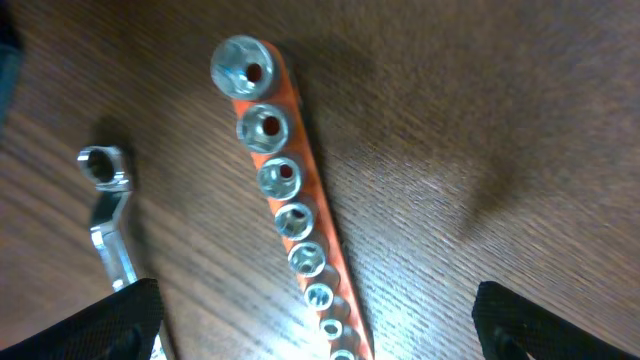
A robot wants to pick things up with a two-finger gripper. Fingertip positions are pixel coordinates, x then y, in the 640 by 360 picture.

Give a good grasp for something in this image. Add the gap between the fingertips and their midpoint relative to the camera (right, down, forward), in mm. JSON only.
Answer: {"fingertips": [[82, 213], [164, 211]], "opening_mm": 32, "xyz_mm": [-71, 12, 117]}

